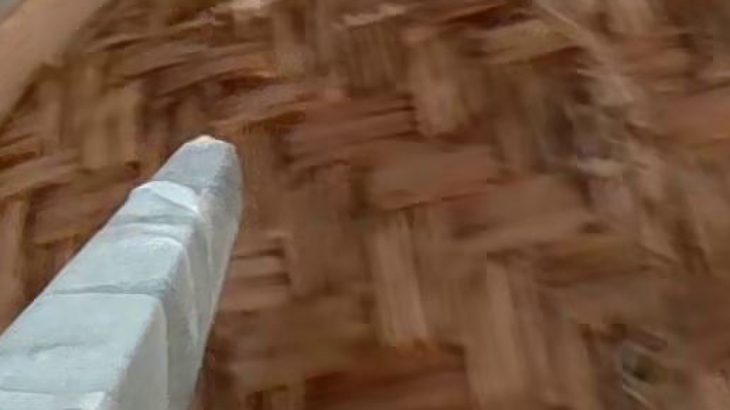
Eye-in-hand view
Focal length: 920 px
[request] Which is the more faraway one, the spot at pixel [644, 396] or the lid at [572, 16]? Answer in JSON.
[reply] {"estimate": "lid at [572, 16]"}
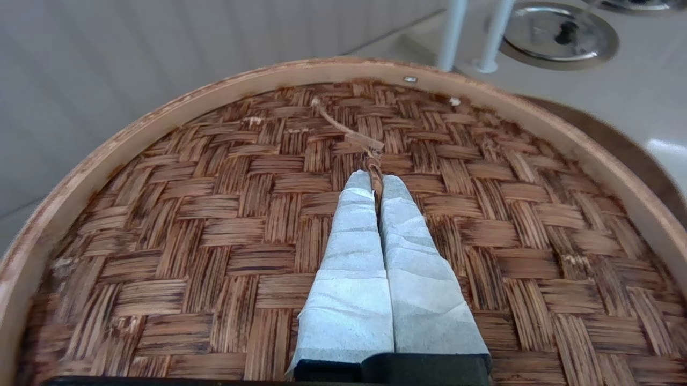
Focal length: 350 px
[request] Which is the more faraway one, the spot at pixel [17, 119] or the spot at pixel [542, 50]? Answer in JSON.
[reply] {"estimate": "spot at pixel [542, 50]"}
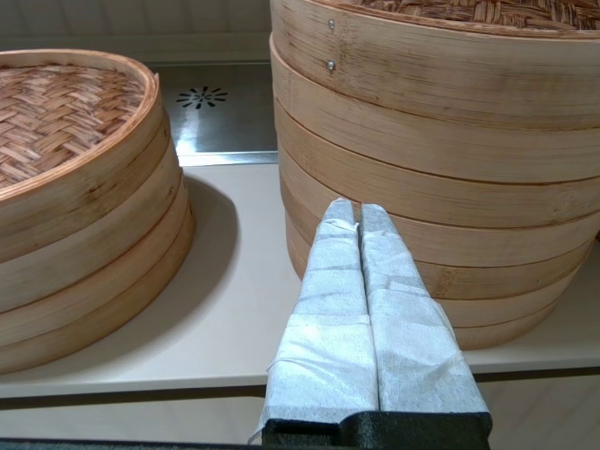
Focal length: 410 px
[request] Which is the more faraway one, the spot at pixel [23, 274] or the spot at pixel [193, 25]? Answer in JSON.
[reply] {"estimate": "spot at pixel [193, 25]"}
